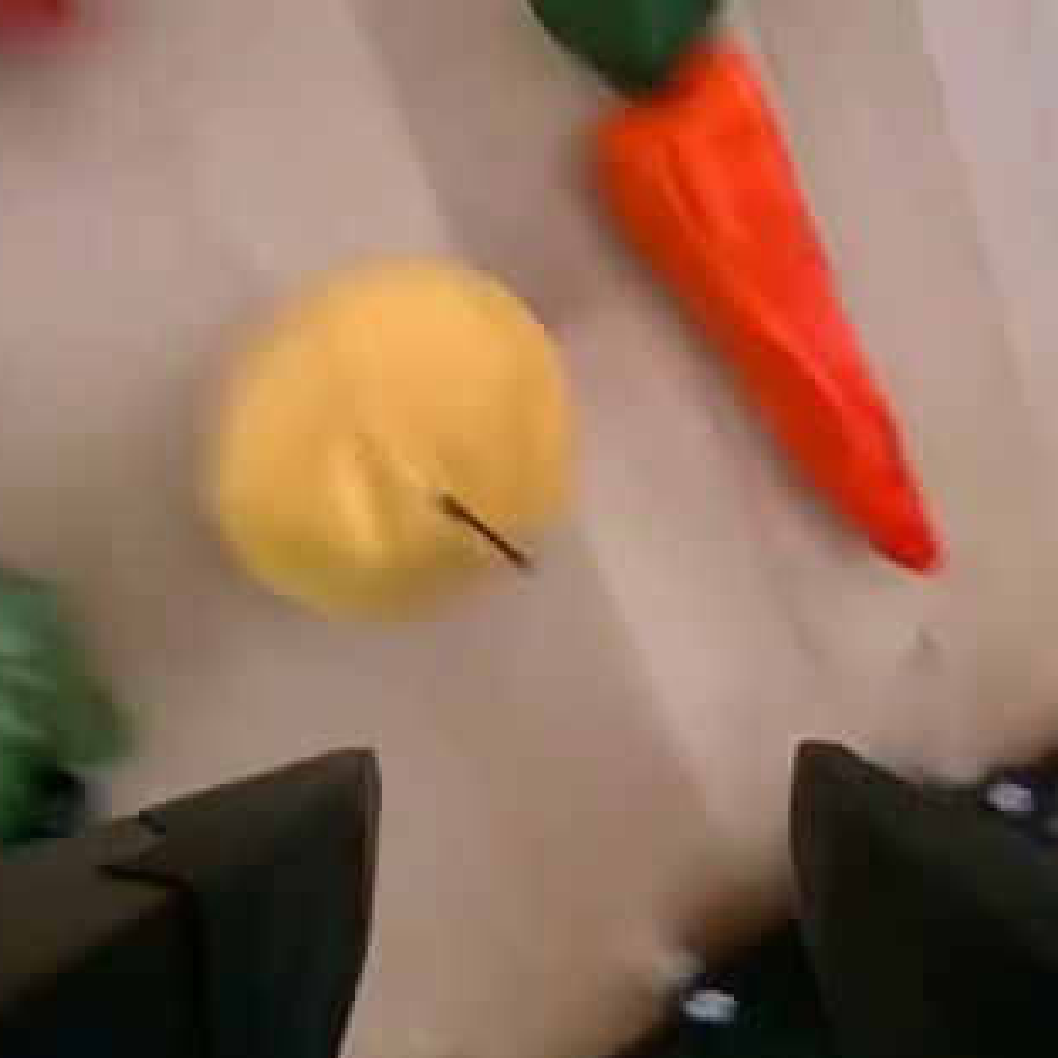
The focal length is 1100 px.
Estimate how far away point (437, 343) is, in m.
0.20
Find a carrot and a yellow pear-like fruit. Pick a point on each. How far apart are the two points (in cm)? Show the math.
Carrot: pixel (698, 180), depth ≈ 23.8 cm
Yellow pear-like fruit: pixel (397, 427), depth ≈ 19.2 cm
Gap across the image ≈ 8.7 cm
Depth gap = 23.8 - 19.2 = 4.6 cm
Straight-line distance = sqrt(gap across the image^2 + depth gap^2) = sqrt(8.7^2 + 4.6^2) = 9.8 cm
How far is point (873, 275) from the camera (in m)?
0.30
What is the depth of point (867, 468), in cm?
28.2
